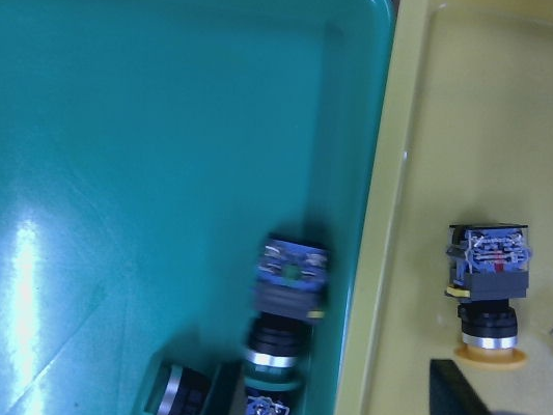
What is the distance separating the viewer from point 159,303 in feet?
0.886

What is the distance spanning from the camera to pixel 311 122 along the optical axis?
0.876ft

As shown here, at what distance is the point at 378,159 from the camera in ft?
0.793

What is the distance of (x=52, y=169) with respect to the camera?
0.858 feet

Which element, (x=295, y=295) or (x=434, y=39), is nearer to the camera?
(x=295, y=295)

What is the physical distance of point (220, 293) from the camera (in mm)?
272

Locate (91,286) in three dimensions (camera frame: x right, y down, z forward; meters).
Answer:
(-0.100, 0.043, 0.267)

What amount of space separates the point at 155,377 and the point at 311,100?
0.581ft

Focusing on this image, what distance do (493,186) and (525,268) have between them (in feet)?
0.170

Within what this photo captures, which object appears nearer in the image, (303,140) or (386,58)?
(386,58)

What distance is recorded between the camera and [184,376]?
0.816 ft

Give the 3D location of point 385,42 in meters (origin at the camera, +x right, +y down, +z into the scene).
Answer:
(0.054, -0.082, 0.238)

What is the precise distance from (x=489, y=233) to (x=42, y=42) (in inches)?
9.98

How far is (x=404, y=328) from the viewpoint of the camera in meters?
0.279

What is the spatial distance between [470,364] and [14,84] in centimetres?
28.5

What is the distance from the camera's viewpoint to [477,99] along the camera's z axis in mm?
271

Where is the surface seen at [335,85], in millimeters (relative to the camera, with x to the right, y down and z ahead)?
(33, -67, 266)

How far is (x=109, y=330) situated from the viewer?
0.884 feet

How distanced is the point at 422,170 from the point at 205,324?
151 millimetres

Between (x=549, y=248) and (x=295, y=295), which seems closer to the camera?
(x=295, y=295)

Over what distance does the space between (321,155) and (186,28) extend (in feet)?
0.323
